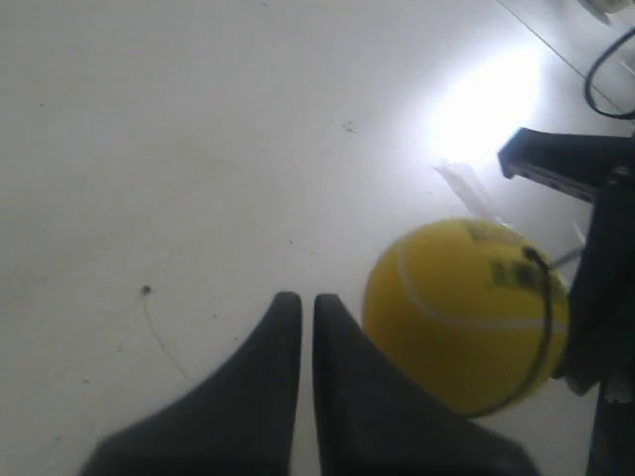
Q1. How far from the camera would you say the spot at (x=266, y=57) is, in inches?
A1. 12.7 in.

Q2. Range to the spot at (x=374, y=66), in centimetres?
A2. 39.0 cm.

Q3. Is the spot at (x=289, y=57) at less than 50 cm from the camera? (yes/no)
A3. Yes.

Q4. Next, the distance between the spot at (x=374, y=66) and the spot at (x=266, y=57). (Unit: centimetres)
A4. 10.4 cm.

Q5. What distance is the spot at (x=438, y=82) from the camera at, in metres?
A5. 0.428 m.

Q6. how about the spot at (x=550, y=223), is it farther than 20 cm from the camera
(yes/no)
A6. Yes.

